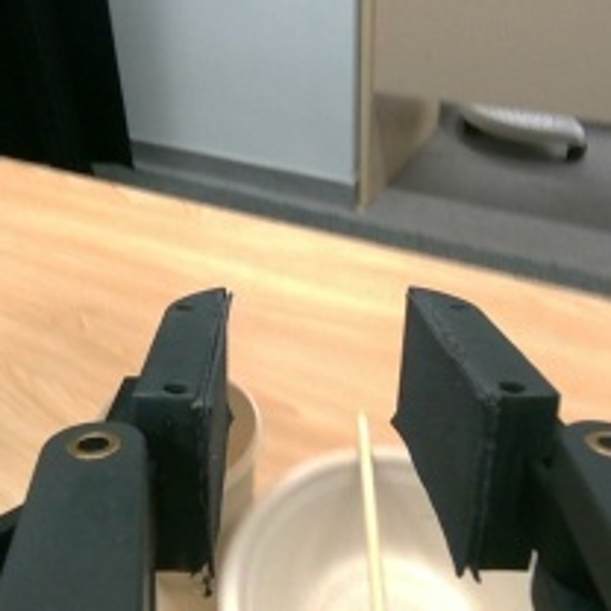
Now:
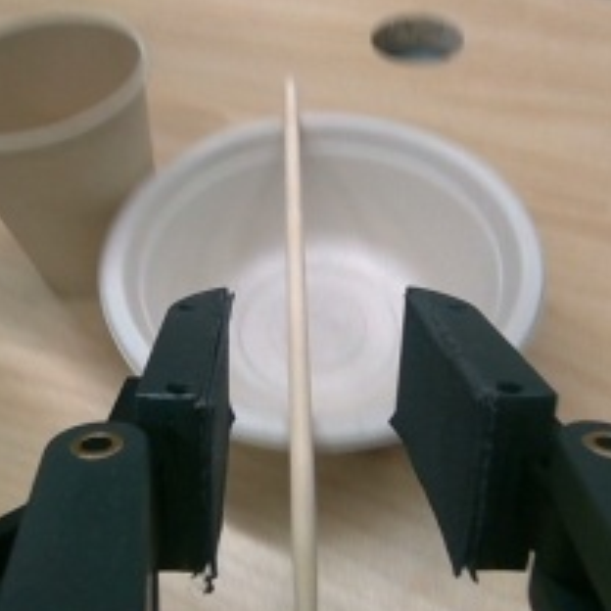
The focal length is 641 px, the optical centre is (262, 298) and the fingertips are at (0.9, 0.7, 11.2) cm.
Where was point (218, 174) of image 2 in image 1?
[307, 498]
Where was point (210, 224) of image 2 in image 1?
[298, 538]
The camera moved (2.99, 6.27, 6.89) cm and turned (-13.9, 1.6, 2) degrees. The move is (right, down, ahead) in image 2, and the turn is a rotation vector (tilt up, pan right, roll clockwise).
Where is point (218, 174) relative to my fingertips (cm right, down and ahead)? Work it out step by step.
Match in image 1: (307, 498)
Lens distortion: small
Without the rotation = (307, 498) rotated by (13.9, -1.6, -2) degrees = (291, 335)
Disparity in y = 335 - 174 = 161 px
Pixels from centre = 335 - 298 = 37 px
Depth = (focal length * move down - pixels from centre * move ahead) / disparity = (641 * 6.27 - 37 * 6.89) / 161 = (4019.07 - 254.93) / 161 = 3764.14 / 161 = 23.4 cm
Right of the camera = (x - centre x) * depth / focal length = (218 - 262) * 23.4 / 641 = -1.6 cm
Down from the camera = (y - centre y) * depth / focal length = (174 - 298) * 23.4 / 641 = -4.5 cm
Offset = (right, down, depth) - fingertips = (-1.6, -4.5, 23.4) - (0.9, 0.7, 11.2) = (-2.5, -5.2, 12.2) cm
Between the fingers? no
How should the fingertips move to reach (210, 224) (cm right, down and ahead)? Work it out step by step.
Match in image 1: (298, 538)
Lens distortion: small
Without the rotation = (298, 538) rotated by (13.9, -1.6, -2) degrees = (284, 371)
Disparity in y = 371 - 224 = 147 px
Pixels from centre = 371 - 298 = 73 px
Depth = (focal length * move down - pixels from centre * move ahead) / disparity = (641 * 6.27 - 73 * 6.89) / 147 = (4019.07 - 502.97) / 147 = 3516.1 / 147 = 23.9 cm
Right of the camera = (x - centre x) * depth / focal length = (210 - 262) * 23.9 / 641 = -1.9 cm
Down from the camera = (y - centre y) * depth / focal length = (224 - 298) * 23.9 / 641 = -2.8 cm
Offset = (right, down, depth) - fingertips = (-1.9, -2.8, 23.9) - (0.9, 0.7, 11.2) = (-2.8, -3.5, 12.7) cm
Between the fingers? no
